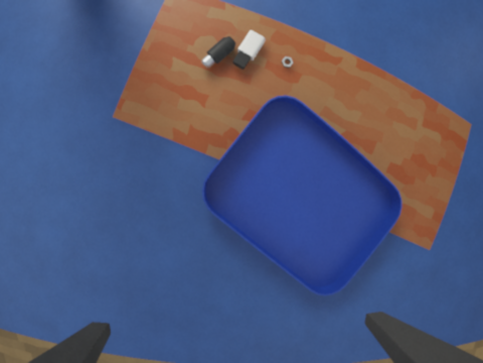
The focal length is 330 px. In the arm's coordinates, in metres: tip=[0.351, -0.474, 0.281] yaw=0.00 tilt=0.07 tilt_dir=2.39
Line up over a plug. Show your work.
Plug: pixel (218, 51)
Going straight down, the gripper lands at: (234, 216)
Error right in the image ≈ -0.015 m
Error up in the image ≈ 0.206 m
Image right, in the arm's axes = (cos(yaw), sin(yaw)) = (cos(0.00), sin(0.00)) = (1.000, 0.000)
Image up, in the arm's axes = (-sin(yaw), cos(yaw)) = (0.000, 1.000)
Move = error right · image right + error up · image up = -0.015 · (1.000, 0.000) + 0.206 · (0.000, 1.000) = (-0.015, 0.206) m
Goal = tip + move = (0.351, -0.474) + (-0.015, 0.206) = (0.336, -0.268) m
Distance to move = √((-0.015)² + 0.206²) = 0.207 m
Already lined up (within 0.02 m)? 0.207 ≥ 0.02, so no
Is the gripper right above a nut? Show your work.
Nut: pixel (289, 59)
Going straight down, the gripper lands at: (234, 216)
Error right in the image ≈ 0.075 m
Error up in the image ≈ 0.200 m
Image right, in the arm's axes = (cos(yaw), sin(yaw)) = (cos(0.00), sin(0.00)) = (1.000, 0.000)
Image up, in the arm's axes = (-sin(yaw), cos(yaw)) = (0.000, 1.000)
Move = error right · image right + error up · image up = 0.075 · (1.000, 0.000) + 0.200 · (0.000, 1.000) = (0.075, 0.200) m
Goal = tip + move = (0.351, -0.474) + (0.075, 0.200) = (0.426, -0.274) m
Distance to move = √(0.075² + 0.200²) = 0.214 m
Lined up (within 0.02 m)? 0.214 ≥ 0.02, so no
